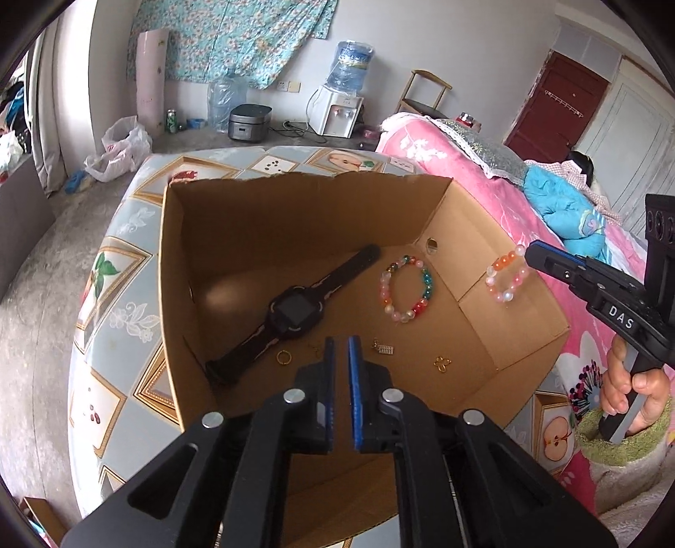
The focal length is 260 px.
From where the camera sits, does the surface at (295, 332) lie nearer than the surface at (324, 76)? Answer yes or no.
Yes.

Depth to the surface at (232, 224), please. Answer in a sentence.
From the look of it, the surface at (232, 224) is 20 cm from the camera.

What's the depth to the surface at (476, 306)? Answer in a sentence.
The distance between the lens and the surface at (476, 306) is 28 cm.

